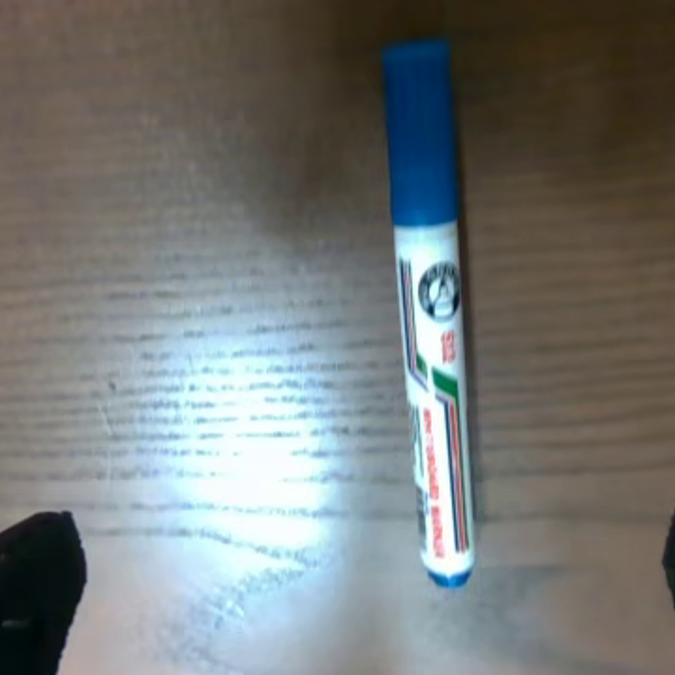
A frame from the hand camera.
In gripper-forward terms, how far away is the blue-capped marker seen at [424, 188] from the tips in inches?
The blue-capped marker lies ahead of the gripper tips, along the gripper axis, by 2.5 in.
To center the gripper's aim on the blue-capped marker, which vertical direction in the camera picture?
In the wrist camera frame, the gripper points at the blue-capped marker by going up.
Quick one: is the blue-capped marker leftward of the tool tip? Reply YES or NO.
NO
